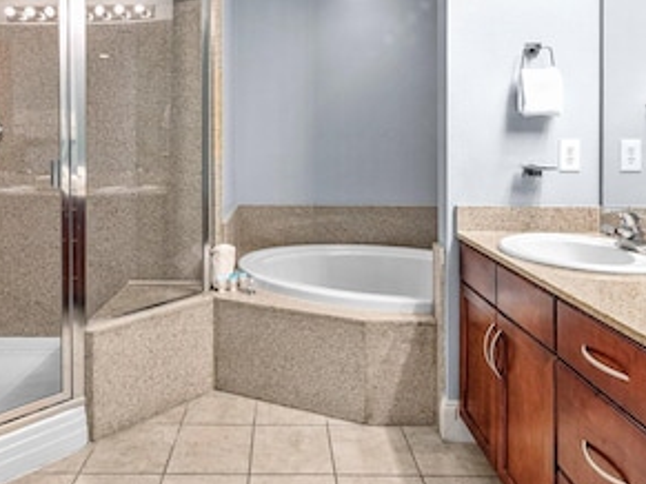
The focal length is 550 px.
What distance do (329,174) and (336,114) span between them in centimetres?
39

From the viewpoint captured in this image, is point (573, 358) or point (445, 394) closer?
point (573, 358)

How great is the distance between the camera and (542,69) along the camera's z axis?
2043 millimetres

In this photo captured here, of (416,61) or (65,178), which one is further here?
(416,61)

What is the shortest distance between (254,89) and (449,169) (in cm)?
167

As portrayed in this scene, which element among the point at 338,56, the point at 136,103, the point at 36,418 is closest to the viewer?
the point at 36,418

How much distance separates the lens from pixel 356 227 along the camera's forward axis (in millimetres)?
3542

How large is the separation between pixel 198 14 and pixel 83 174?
1028 millimetres

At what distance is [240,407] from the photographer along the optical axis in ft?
8.22

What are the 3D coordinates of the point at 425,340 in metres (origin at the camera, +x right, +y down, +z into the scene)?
(0.40, 0.37, 2.37)

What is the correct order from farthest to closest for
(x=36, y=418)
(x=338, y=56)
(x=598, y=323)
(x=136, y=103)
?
1. (x=338, y=56)
2. (x=136, y=103)
3. (x=36, y=418)
4. (x=598, y=323)

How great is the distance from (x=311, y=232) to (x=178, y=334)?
1.32 metres

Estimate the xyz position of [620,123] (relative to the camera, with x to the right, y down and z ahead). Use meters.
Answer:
(1.07, -0.45, 2.04)

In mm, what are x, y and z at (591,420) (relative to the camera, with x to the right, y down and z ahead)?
(577, 370, 1339)

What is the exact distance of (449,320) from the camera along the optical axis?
2.28 meters

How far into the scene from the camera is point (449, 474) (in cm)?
212

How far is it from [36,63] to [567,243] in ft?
7.06

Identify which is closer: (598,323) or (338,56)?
(598,323)

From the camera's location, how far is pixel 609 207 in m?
2.16

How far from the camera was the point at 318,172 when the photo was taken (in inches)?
138

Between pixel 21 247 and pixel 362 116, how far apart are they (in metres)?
2.12

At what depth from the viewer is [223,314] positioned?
2567 mm

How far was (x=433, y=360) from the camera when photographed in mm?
2385
